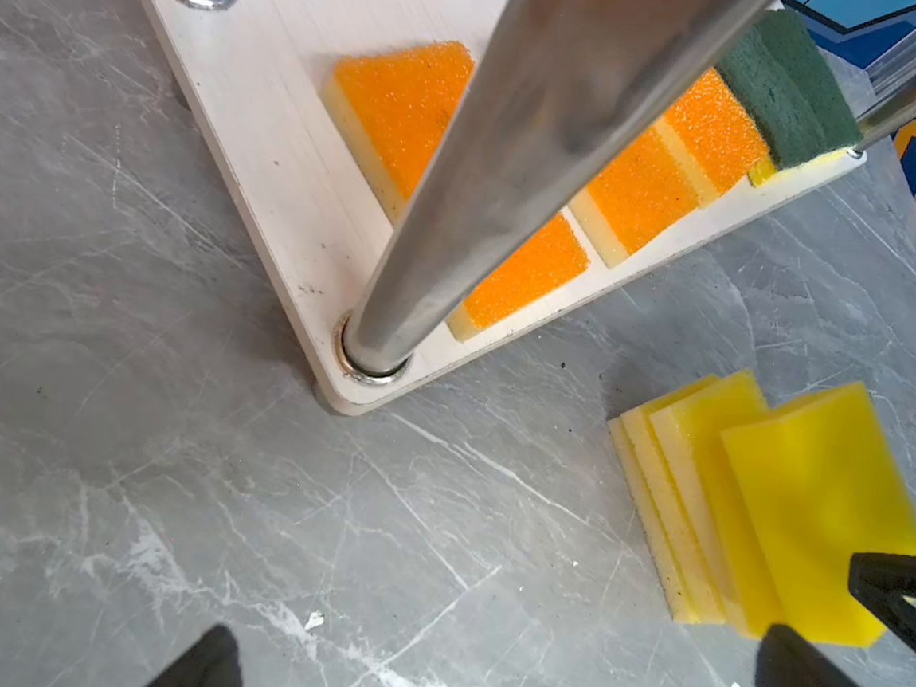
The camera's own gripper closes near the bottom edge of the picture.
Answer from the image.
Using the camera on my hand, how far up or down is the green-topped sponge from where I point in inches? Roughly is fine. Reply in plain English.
For the arm to point straight at the green-topped sponge, its up/down shift in the gripper's own frame is 3 inches up.
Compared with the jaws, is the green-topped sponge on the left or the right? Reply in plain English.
The lateral correction needed for the green-topped sponge is to the right.
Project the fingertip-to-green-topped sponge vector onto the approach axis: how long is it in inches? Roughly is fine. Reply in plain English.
Counting only the direction the gripper points, the green-topped sponge is ahead of the jaw tips by 14 inches.
